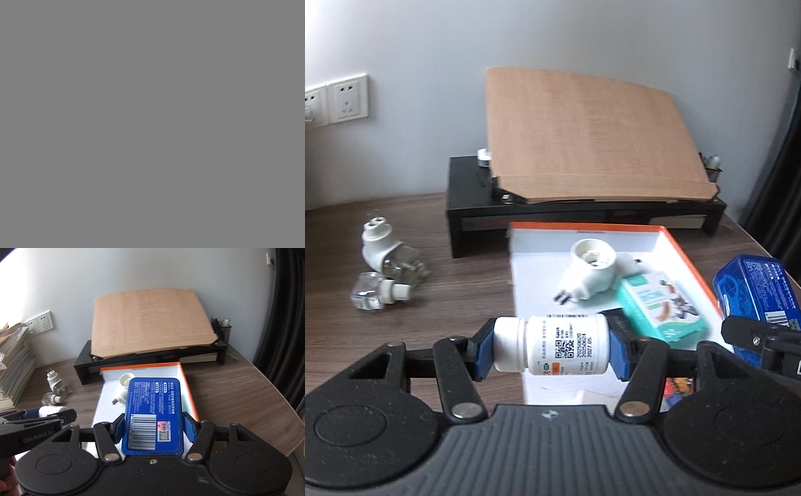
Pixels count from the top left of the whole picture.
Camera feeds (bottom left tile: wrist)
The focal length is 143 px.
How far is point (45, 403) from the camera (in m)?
0.339
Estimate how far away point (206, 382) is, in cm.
40.3
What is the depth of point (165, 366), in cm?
40.3
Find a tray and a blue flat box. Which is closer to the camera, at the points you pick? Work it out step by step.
Tray: at (184, 385), depth ≈ 33.5 cm
Blue flat box: at (152, 412), depth ≈ 12.7 cm
Comparison: 12.7 < 33.5
Closer to the camera: blue flat box
